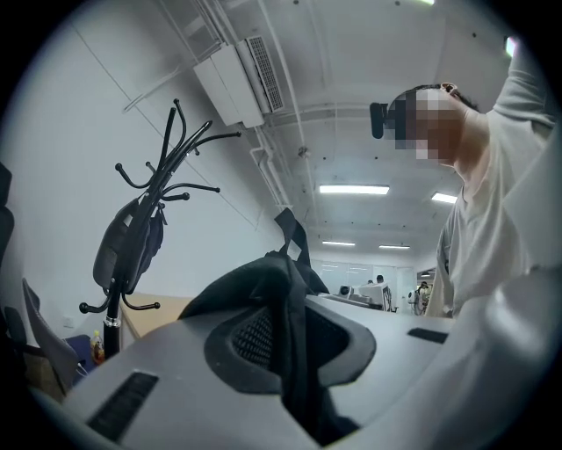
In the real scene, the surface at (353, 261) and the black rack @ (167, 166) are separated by 6.33 metres, point to point.
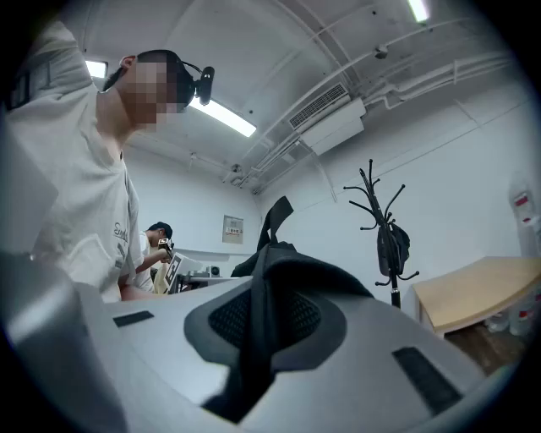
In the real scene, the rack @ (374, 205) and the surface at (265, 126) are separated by 2.14 metres, point to point.
